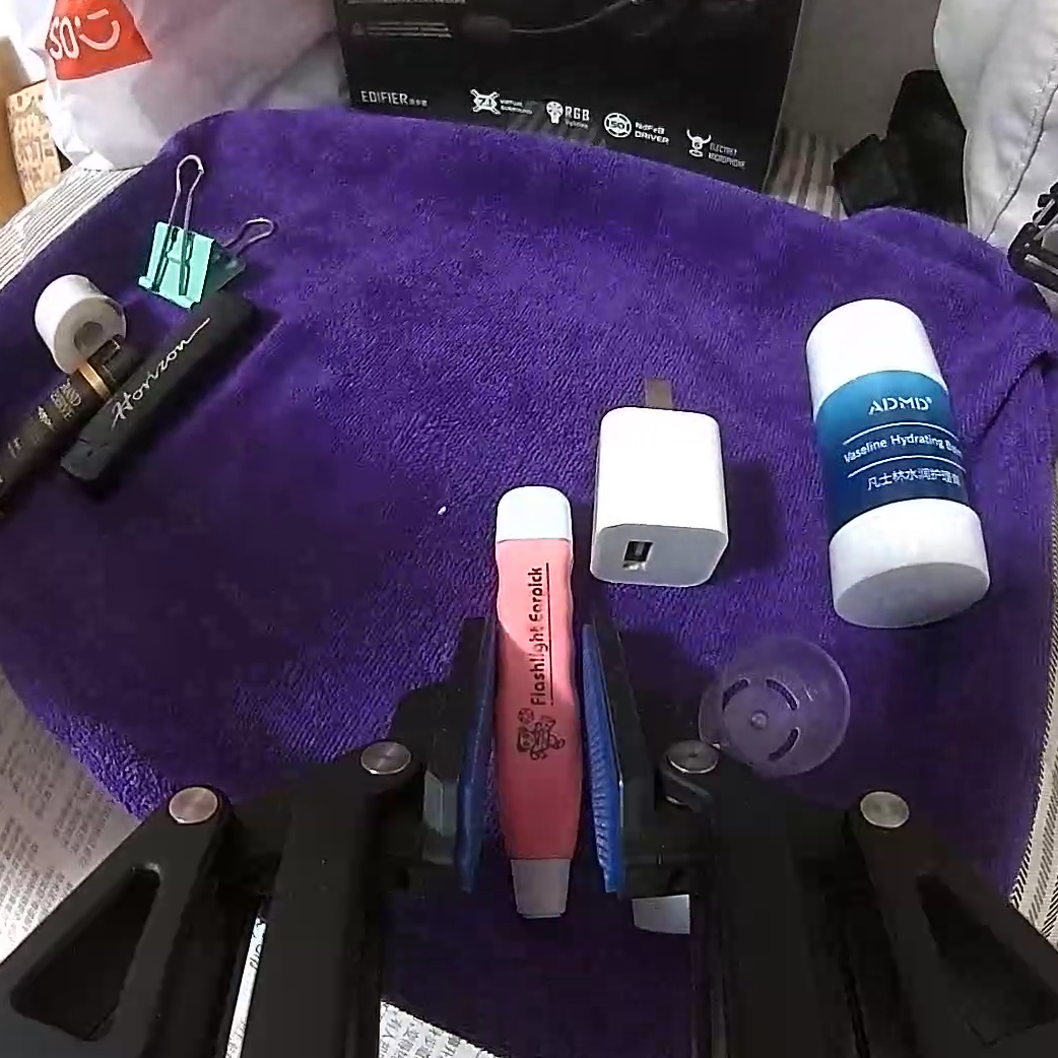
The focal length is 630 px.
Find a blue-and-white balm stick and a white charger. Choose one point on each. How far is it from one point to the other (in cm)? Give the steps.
Blue-and-white balm stick: at (897, 459), depth ≈ 11.5 cm
White charger: at (660, 500), depth ≈ 11.8 cm
Gap across the image ≈ 5.2 cm
Depth gap = 11.8 − 11.5 = 0.3 cm
Total distance = √(gap across the image² + depth gap²) = √(5.2² + 0.3²) = 5.2 cm
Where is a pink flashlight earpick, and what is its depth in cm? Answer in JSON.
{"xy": [536, 682], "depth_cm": 11.3}
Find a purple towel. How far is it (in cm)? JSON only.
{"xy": [424, 317], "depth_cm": 18.3}
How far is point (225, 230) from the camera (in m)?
0.22
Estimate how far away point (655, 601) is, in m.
0.13
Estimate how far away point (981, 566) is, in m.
0.10
